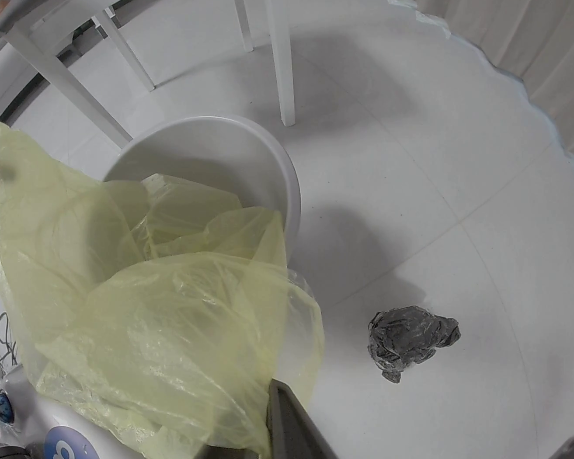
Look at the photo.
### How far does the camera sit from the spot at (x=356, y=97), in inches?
21.0 in.

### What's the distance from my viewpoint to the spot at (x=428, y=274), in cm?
38.7 cm.

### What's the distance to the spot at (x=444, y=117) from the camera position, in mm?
511 mm.

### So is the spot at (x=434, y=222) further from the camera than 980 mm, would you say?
No.

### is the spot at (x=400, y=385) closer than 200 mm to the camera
No.

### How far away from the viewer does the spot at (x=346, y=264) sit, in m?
0.401 m.

